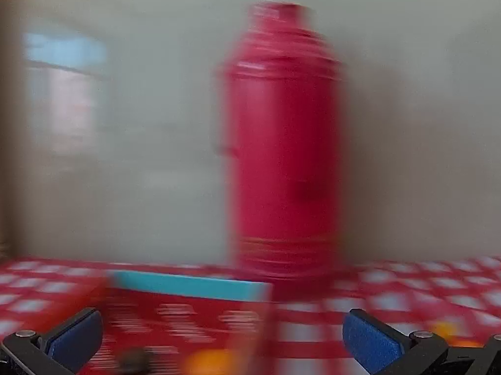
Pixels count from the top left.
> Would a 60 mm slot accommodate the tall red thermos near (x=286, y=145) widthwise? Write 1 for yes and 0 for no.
0
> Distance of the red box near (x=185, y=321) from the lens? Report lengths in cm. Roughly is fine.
38
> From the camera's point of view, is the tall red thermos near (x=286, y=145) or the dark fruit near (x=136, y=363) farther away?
tall red thermos
